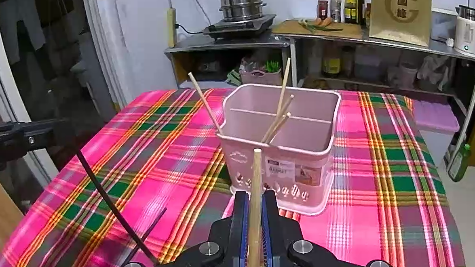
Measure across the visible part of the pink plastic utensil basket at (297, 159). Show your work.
Real size ≈ 14.0 cm
Edges: (220, 144), (332, 153)
Size in the image = √((332 − 220)² + (153 − 144)²) = 112 px
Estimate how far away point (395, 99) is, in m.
0.559
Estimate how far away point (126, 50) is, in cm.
112.1
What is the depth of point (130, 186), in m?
0.408
